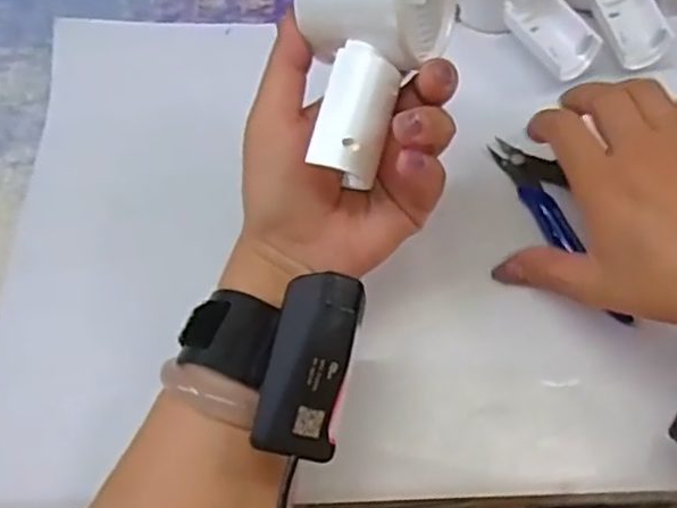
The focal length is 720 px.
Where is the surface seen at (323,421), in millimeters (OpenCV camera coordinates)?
(-5, 64, 281)

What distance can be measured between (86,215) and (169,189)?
4.6 centimetres

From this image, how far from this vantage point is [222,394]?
1.010 ft

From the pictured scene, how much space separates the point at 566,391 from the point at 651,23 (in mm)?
235

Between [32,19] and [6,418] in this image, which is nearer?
[6,418]

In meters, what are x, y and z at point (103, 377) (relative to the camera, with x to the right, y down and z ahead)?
(-0.118, 0.063, 0.386)

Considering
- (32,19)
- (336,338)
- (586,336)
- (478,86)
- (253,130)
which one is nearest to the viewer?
(336,338)

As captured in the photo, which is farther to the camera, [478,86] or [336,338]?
[478,86]

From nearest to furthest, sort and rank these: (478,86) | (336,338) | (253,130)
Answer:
1. (336,338)
2. (253,130)
3. (478,86)

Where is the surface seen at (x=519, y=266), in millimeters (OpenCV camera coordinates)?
(95, 7, 366)

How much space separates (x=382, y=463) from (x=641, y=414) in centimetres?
12.8

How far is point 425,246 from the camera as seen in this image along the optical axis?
39.0 cm

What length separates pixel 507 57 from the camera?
443mm

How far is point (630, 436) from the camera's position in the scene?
335 mm

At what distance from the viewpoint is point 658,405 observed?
33.6cm

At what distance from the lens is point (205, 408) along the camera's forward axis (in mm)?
307

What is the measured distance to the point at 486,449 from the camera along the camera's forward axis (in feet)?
1.15

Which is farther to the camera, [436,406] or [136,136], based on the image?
[136,136]

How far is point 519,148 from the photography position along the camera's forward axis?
1.333 ft

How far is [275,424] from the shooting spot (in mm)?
279

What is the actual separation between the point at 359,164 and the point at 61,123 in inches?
8.94

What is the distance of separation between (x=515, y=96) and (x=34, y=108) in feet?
0.97

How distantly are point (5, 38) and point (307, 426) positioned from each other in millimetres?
354
